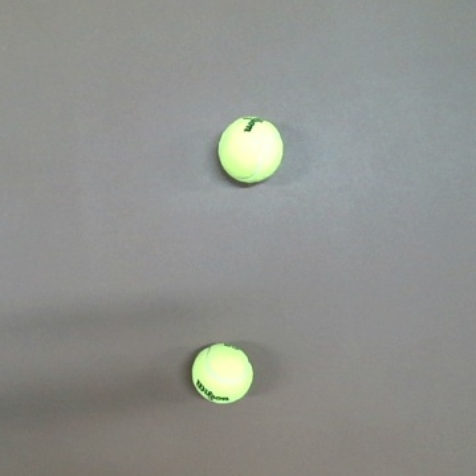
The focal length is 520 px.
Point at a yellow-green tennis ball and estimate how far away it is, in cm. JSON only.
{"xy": [222, 370], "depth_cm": 56.3}
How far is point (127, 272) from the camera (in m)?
0.60
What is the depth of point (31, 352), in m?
0.62
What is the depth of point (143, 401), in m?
0.63
